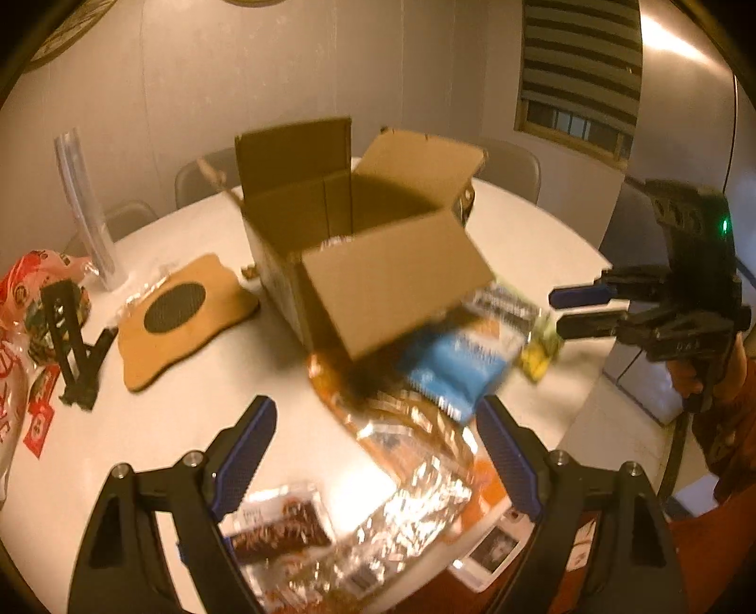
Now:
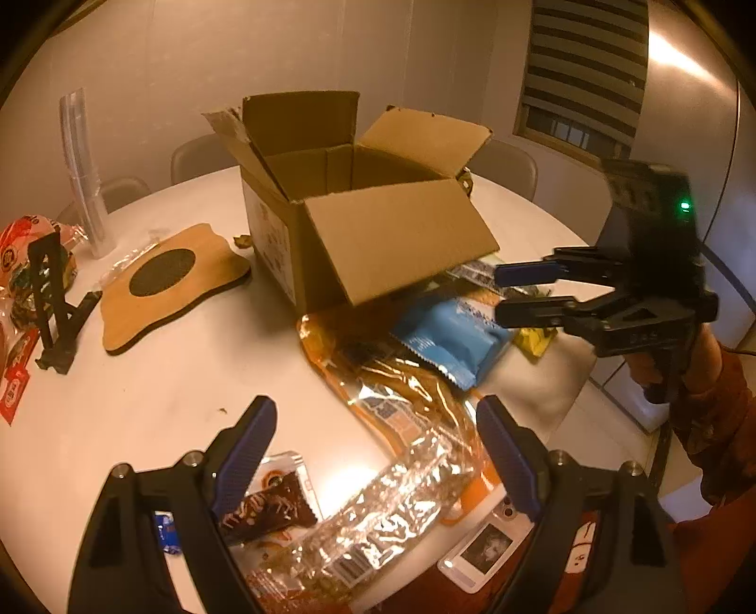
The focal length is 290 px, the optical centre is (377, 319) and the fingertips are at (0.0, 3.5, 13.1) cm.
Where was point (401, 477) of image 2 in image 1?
[404, 502]
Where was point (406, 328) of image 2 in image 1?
[408, 362]
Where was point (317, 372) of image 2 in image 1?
[328, 408]
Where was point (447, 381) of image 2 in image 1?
[446, 412]
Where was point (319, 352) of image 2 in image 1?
[328, 388]
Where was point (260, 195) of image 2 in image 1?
[260, 238]
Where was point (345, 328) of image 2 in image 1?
[351, 365]
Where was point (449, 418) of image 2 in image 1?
[448, 447]
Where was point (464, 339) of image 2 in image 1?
[462, 374]
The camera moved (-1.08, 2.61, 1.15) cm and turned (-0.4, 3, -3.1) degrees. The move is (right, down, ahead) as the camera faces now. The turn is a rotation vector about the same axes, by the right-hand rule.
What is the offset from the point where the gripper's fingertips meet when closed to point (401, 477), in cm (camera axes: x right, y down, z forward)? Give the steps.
Same point in image 1: (404, 502)
Lens distortion: too large to triangulate
Estimated depth ≈ 14.2 cm
Right of the camera ≈ 1.3 cm
Down from the camera ≈ 8.6 cm
From the fingertips = (right, down, depth) - fingertips = (1.3, 8.6, 14.2) - (0.0, 3.5, 13.1) = (1.3, 5.1, 1.1) cm
Would the fingertips close on that exact spot? no
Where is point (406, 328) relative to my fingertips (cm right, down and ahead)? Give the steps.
Same point in image 1: (408, 362)
Lens distortion: small
Without the rotation = (408, 362) rotated by (0.4, -3, 3.1) degrees = (390, 361)
Disparity in y = 361 - 328 = 33 px
Pixels from centre = 361 - 319 = 42 px
Depth = (focal length · move down - pixels from centre · move ahead) / disparity = (290 · 2.61 - 42 · 1.15) / 33 = (756.9 - 48.3) / 33 = 708.6 / 33 = 21.5 cm
Right of the camera = (x - centre x) · depth / focal length = (406 - 377) · 21.5 / 290 = 2.1 cm
Down from the camera = (y - centre y) · depth / focal length = (328 - 319) · 21.5 / 290 = 0.7 cm
From the fingertips = (right, down, depth) - fingertips = (2.1, 0.7, 21.5) - (0.0, 3.5, 13.1) = (2.1, -2.8, 8.4) cm
Would the fingertips close on that exact spot? no
